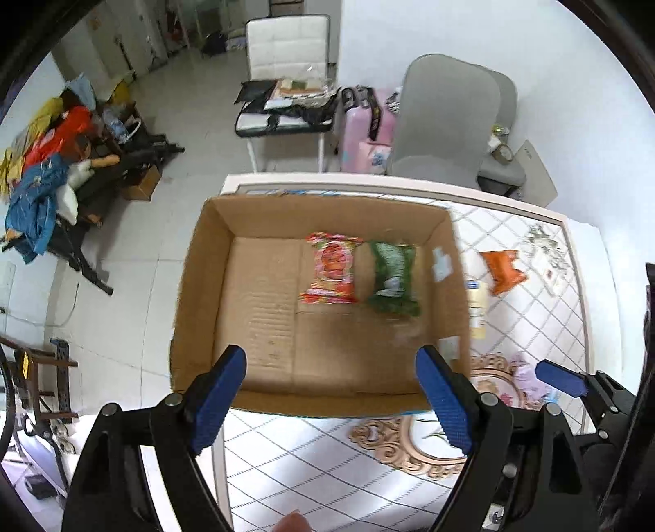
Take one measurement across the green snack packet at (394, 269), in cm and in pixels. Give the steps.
Real span ≈ 9.8 cm
Endpoints: (393, 313), (396, 245)
Apparent span = √((396 − 393)² + (313 − 245)²) = 68 px
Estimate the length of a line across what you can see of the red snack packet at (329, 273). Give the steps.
Real span ≈ 10.3 cm
Endpoints: (327, 302), (334, 234)
Apparent span = √((334 − 327)² + (302 − 234)²) = 68 px
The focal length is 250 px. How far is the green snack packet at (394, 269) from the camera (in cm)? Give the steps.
Distance from the camera = focal length × real span ÷ apparent span = 250 × 9.8 ÷ 68 = 36.0 cm
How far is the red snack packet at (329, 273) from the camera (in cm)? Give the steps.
Distance from the camera = focal length × real span ÷ apparent span = 250 × 10.3 ÷ 68 = 37.9 cm
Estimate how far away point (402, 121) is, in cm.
70.8
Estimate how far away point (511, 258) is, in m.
0.356
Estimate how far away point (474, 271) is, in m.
0.399
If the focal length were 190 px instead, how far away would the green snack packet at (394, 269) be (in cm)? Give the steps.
Distance from the camera = focal length × real span ÷ apparent span = 190 × 9.8 ÷ 68 = 27.4 cm
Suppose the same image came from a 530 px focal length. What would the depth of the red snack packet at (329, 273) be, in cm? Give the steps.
Distance from the camera = focal length × real span ÷ apparent span = 530 × 10.3 ÷ 68 = 80.3 cm
